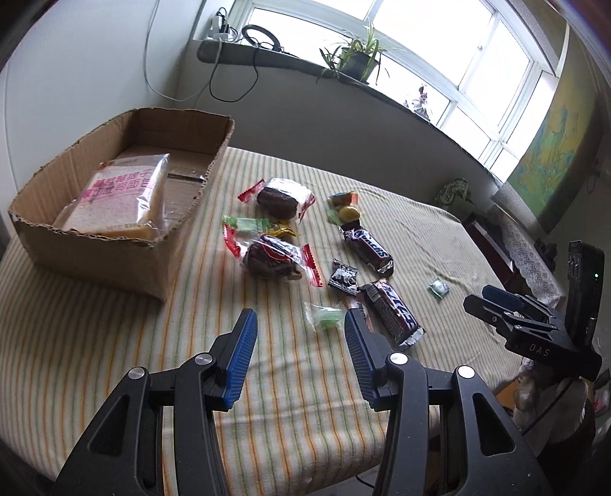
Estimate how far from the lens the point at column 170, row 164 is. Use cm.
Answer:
25.6
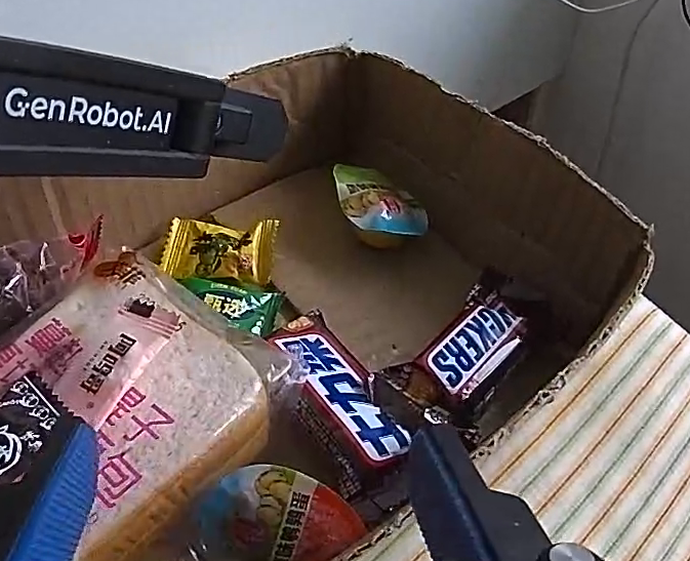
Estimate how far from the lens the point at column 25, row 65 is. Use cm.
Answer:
7.0
